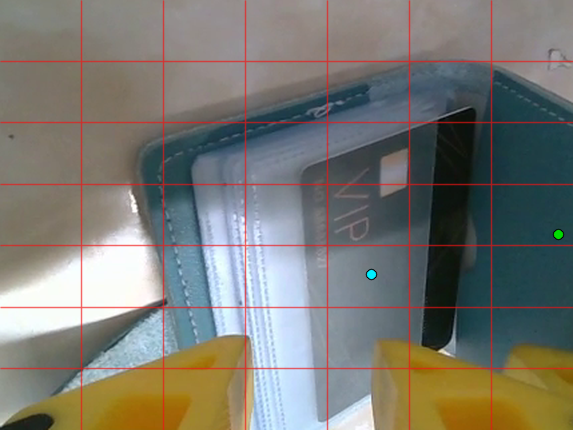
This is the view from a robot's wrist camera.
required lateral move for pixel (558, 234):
Right
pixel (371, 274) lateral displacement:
Right by 0.6 in
